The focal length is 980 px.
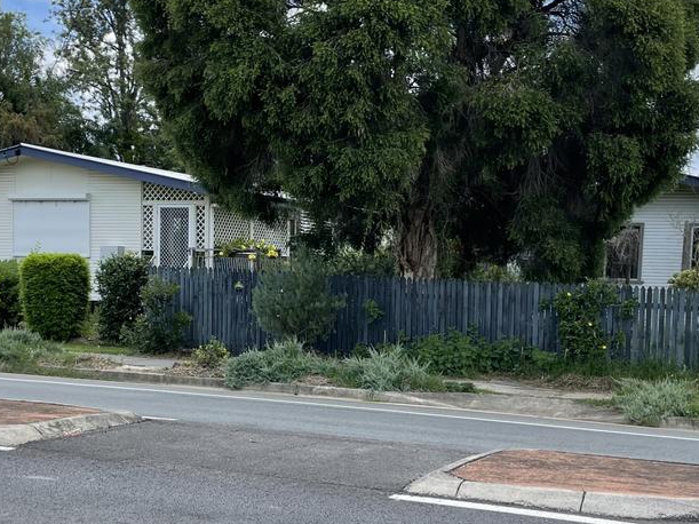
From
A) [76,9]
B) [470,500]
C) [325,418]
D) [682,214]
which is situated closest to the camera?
[470,500]

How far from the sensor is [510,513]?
678 centimetres

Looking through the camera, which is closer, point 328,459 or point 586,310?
point 328,459

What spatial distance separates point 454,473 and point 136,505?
2.48 m

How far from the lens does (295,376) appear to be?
49.2ft

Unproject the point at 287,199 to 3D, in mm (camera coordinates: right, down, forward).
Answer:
(-1154, -1162, 18146)

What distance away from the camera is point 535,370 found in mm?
15681

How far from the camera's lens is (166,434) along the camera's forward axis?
30.1ft

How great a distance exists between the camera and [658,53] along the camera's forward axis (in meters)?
14.9

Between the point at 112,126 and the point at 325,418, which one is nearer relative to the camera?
the point at 325,418

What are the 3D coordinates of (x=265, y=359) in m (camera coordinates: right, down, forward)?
(-1.31, 1.53, 15.29)

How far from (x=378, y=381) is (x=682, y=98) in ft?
21.8

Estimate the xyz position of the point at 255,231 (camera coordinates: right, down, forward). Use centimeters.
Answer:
(-255, -82, 2642)

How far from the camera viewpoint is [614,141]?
15.5m

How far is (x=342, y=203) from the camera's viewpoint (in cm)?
1553

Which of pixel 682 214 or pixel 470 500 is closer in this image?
pixel 470 500

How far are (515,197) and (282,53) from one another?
5.05 metres

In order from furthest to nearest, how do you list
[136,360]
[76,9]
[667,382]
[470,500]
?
[76,9]
[136,360]
[667,382]
[470,500]

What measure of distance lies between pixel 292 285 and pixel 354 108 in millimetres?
3590

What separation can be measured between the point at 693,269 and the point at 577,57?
6941 millimetres

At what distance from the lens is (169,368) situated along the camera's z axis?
52.9ft

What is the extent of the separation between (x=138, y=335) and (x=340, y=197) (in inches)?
217

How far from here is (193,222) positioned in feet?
78.7
